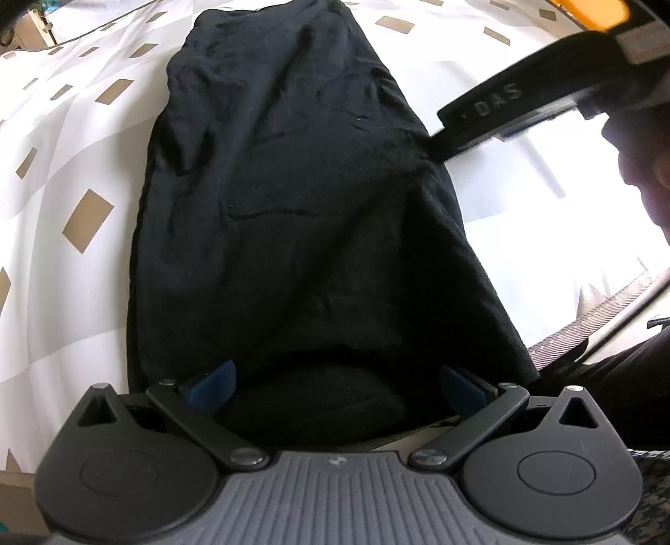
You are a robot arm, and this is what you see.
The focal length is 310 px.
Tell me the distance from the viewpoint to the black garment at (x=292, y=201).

17.6 cm

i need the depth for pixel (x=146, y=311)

14.7 cm

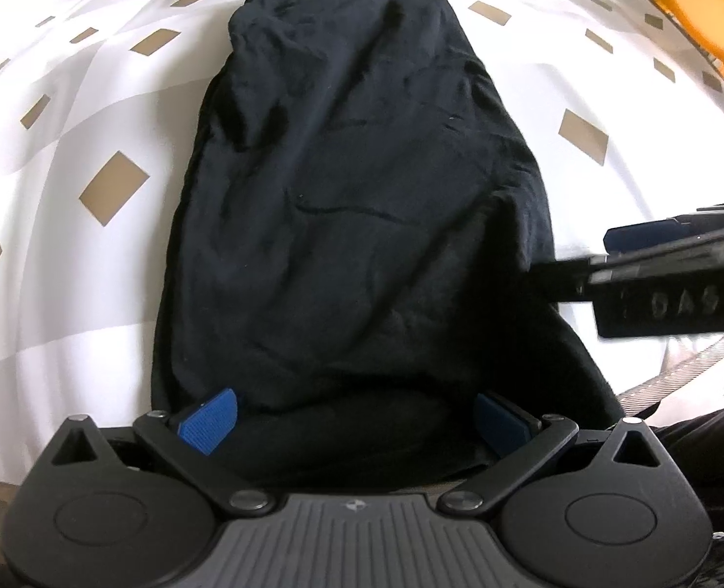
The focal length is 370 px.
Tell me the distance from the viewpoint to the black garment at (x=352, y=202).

18.3 cm

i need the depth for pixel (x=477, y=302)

16.7 cm

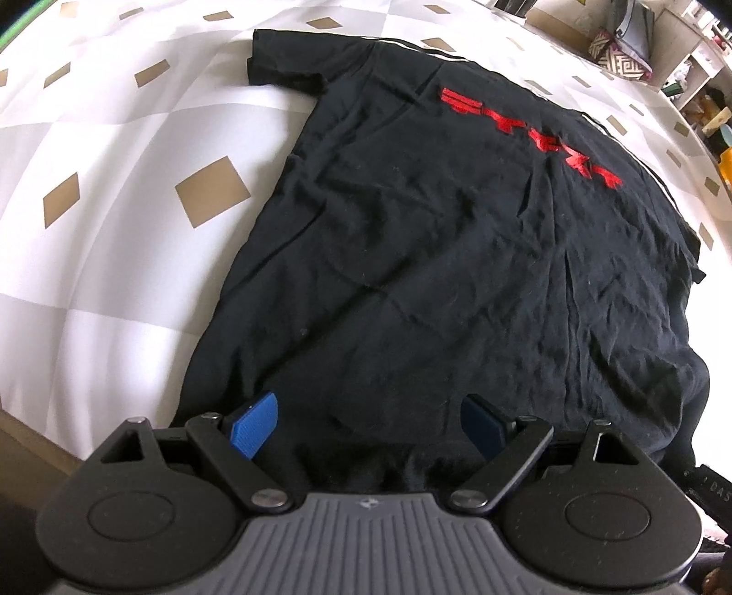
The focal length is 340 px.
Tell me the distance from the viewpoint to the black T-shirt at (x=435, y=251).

21.7 cm

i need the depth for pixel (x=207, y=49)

24.7 cm

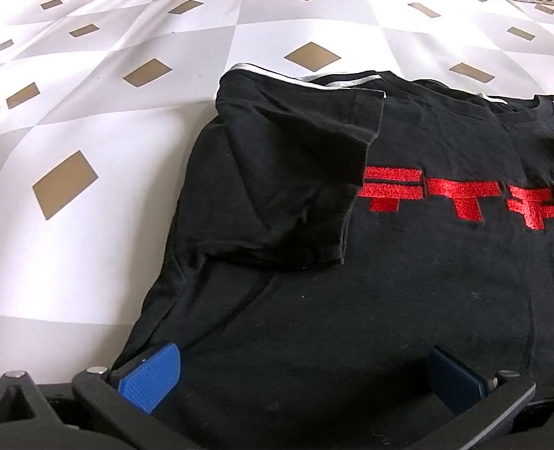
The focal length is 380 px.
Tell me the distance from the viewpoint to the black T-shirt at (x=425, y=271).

16.1 cm

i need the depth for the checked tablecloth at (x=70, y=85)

35.7 cm

